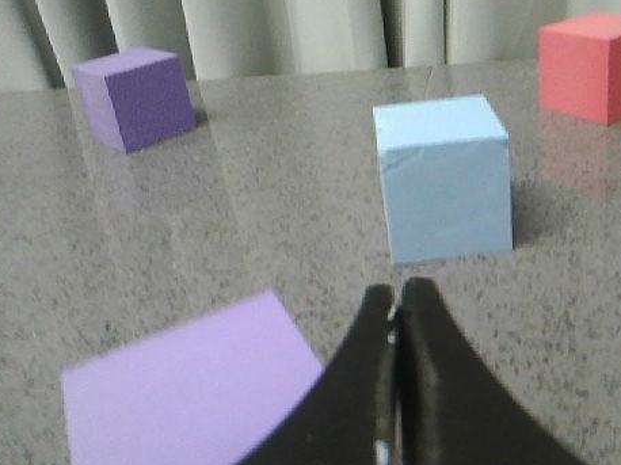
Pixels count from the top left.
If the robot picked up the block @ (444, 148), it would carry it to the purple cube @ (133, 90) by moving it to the left in the frame.
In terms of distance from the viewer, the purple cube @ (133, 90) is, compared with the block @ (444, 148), farther.
